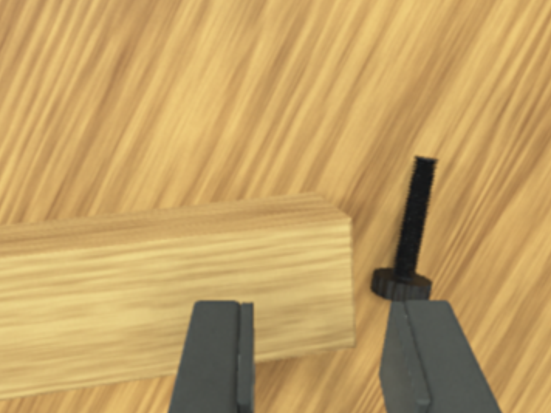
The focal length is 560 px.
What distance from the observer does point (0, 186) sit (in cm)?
20.5

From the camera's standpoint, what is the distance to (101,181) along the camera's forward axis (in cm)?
21.2

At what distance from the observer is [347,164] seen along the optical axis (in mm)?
230

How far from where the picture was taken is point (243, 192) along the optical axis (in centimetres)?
22.4

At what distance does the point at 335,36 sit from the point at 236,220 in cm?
8.4

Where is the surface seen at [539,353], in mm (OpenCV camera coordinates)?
(123, 69, 267)

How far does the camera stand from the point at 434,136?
0.770ft

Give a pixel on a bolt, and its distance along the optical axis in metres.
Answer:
(409, 242), 0.226 metres

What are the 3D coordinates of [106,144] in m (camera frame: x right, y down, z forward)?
(-0.064, -0.023, 0.209)

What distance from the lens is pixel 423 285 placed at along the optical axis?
8.79 inches

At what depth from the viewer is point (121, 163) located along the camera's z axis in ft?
0.695

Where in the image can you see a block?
(144,291)

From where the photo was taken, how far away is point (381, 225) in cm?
23.8
